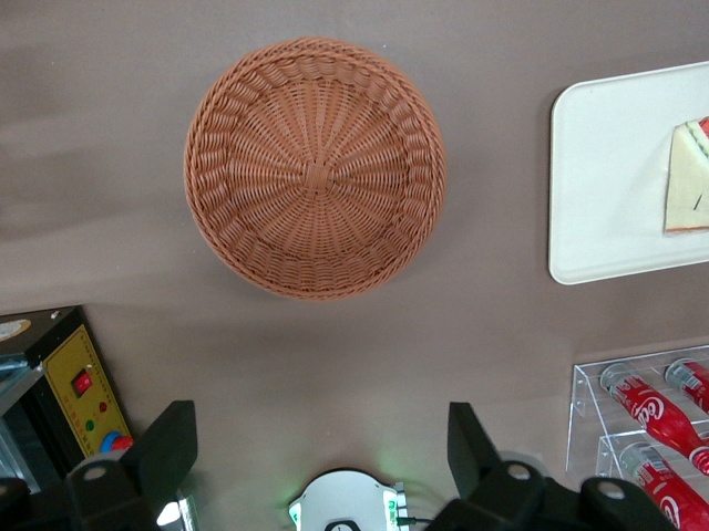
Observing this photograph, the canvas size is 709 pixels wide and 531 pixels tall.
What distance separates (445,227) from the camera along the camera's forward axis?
57.0 centimetres

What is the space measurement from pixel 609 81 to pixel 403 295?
1.202 feet

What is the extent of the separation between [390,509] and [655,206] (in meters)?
0.61

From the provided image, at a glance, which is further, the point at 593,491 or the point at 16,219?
the point at 16,219

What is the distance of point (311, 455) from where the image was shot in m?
0.71

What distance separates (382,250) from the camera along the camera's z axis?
0.54m

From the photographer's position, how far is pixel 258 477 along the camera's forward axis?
0.72 metres

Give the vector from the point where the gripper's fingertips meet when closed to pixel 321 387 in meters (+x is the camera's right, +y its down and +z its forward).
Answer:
(-0.042, 0.126, 0.492)

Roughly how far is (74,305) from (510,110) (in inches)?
24.32

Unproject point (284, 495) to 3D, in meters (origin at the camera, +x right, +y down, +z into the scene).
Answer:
(-0.126, 0.386, 0.736)

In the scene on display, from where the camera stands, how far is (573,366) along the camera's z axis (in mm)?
671

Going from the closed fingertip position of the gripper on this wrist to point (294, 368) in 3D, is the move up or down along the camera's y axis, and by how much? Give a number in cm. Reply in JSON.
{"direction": "down", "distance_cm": 9.3}

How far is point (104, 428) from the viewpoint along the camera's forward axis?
0.59 m

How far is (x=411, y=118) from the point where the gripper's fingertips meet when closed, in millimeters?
385

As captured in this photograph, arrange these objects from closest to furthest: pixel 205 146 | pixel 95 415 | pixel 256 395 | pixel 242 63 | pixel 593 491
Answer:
pixel 593 491 < pixel 242 63 < pixel 205 146 < pixel 95 415 < pixel 256 395

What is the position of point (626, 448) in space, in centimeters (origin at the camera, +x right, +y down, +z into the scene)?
(40.1, 26.5, 63.6)

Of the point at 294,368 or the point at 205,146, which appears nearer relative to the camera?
the point at 205,146

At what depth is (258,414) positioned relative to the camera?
0.67m

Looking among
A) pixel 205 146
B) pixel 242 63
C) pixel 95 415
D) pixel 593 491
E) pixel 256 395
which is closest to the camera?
pixel 593 491

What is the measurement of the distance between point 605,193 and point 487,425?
1.316 feet

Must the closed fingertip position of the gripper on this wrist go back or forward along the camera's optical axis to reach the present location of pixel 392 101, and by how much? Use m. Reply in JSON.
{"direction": "forward", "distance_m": 0.307}

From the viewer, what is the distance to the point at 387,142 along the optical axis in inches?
20.04

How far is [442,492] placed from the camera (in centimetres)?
75.8

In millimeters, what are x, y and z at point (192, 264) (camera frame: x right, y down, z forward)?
(-219, -8, 568)

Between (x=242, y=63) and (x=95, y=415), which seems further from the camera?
(x=95, y=415)

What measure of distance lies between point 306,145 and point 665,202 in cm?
48.4

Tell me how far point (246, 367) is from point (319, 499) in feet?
0.81
